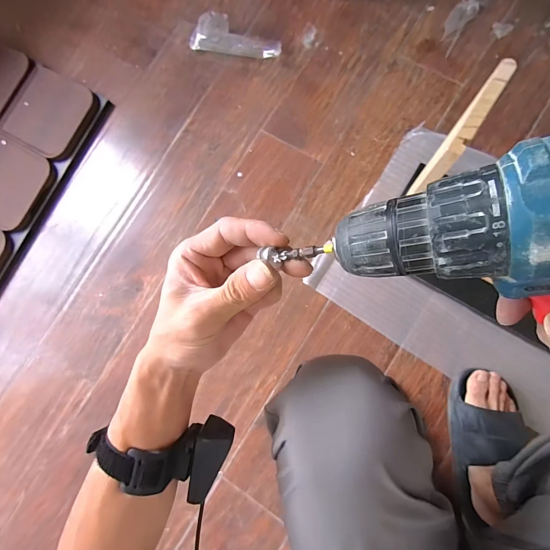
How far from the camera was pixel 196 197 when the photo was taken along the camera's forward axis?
0.689 meters

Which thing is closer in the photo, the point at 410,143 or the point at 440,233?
the point at 440,233

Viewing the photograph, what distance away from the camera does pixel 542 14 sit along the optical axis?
0.636 metres

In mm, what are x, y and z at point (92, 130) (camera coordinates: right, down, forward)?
(-424, -335, 728)

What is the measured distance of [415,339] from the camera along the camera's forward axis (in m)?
0.599

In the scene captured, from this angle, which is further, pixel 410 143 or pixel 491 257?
pixel 410 143

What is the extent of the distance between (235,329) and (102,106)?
74.4cm

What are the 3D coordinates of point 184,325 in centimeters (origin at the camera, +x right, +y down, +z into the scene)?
(-5.9, 3.3, 20.2)

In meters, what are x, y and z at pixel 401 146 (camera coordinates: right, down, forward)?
(0.263, -0.266, 0.646)

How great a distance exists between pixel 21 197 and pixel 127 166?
0.238m

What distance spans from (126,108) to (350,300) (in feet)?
2.201

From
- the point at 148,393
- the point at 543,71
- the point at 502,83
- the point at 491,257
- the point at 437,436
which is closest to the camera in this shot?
the point at 491,257

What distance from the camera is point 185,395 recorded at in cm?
25.1

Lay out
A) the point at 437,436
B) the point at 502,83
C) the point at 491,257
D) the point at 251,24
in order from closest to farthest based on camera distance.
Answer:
the point at 491,257, the point at 502,83, the point at 437,436, the point at 251,24

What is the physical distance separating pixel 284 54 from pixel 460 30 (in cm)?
37.1

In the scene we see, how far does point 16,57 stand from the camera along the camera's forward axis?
0.746 m

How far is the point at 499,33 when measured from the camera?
0.646 meters

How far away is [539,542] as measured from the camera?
12.65 inches

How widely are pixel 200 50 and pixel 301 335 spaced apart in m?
0.687

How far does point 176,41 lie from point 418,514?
0.954 metres

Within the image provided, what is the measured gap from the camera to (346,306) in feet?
2.047

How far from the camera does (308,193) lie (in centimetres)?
66.2

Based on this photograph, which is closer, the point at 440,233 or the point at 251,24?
the point at 440,233
